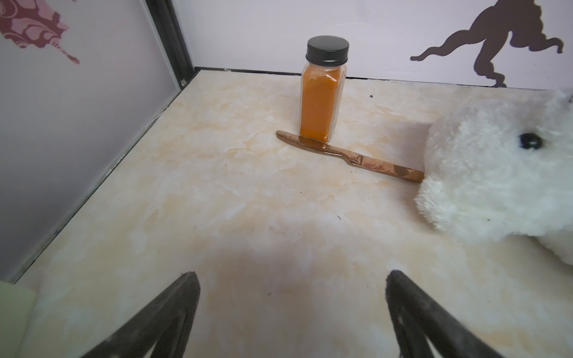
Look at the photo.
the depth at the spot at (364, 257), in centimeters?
About 17.3 cm from the camera.

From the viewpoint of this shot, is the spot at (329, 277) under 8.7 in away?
Yes.

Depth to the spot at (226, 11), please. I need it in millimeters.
About 366 mm from the camera.

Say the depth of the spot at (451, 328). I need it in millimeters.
The camera is 62 mm from the spot at (451, 328).

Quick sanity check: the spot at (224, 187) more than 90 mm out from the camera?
Yes.

